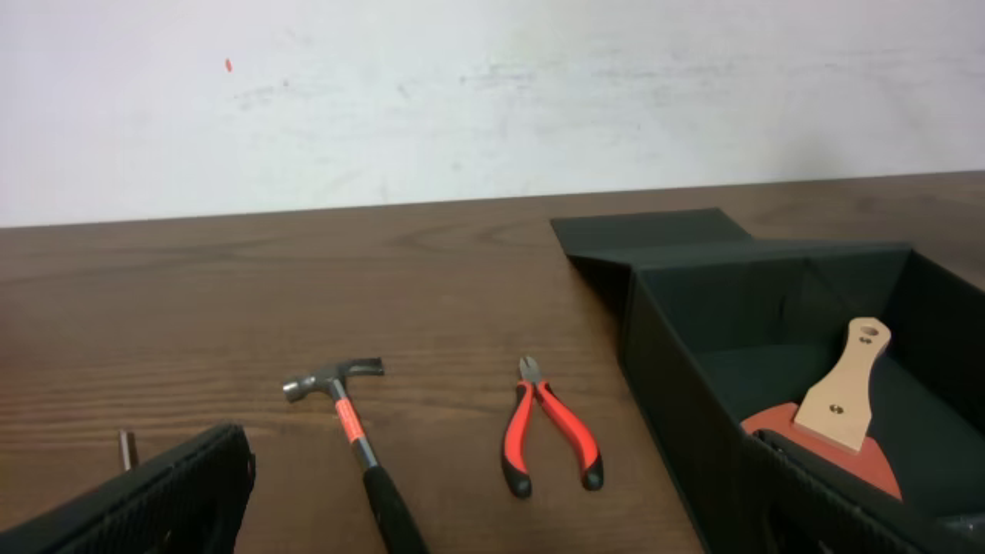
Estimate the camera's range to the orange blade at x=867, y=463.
Approx. 10.3 inches
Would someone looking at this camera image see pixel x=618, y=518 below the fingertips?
Yes
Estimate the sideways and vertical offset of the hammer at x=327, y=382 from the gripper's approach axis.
4.5 inches to the left; 5.5 inches down
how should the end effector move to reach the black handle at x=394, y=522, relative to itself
2.0 inches to the left; 5.9 inches down; 4.0 inches forward
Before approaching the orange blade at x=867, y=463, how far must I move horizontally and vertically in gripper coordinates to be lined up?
7.7 inches to the right; 5.2 inches down
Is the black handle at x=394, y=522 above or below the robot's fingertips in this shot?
Below
